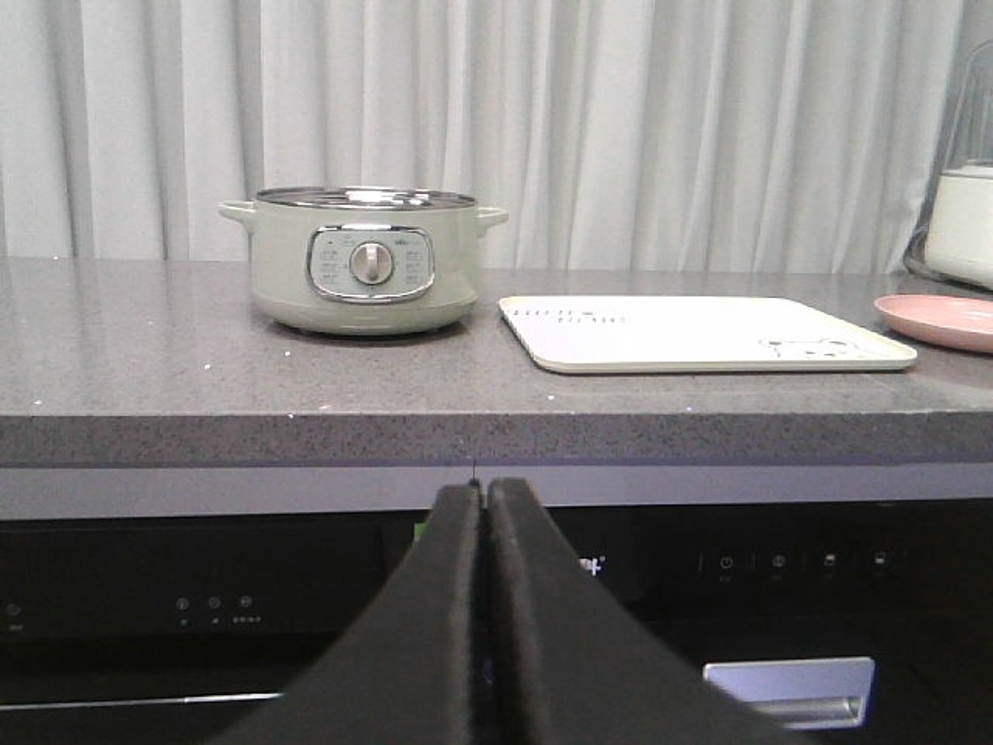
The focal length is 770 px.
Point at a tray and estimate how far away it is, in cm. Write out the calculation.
Location: (706, 329)
Edge pixels: (515, 336), (882, 336)
Size in pixels = 882 - 515 = 367 px
Physical size ~ 38.1 cm
Depth = focal length * physical size / size in pixels = 770 * 38.1 / 367 = 79.9 cm
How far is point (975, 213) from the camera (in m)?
1.105
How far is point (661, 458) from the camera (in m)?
0.609
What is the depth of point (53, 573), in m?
0.588
